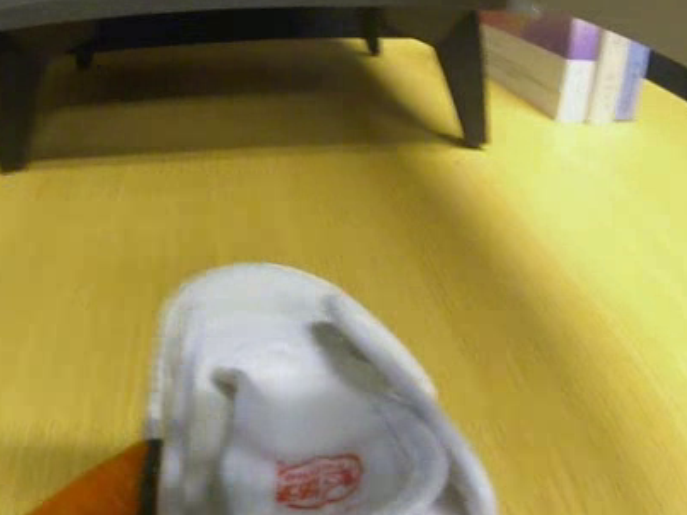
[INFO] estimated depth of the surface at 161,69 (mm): 531
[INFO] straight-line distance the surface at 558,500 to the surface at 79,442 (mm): 177
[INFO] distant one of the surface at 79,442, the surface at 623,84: surface at 623,84
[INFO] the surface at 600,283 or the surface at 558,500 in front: surface at 558,500
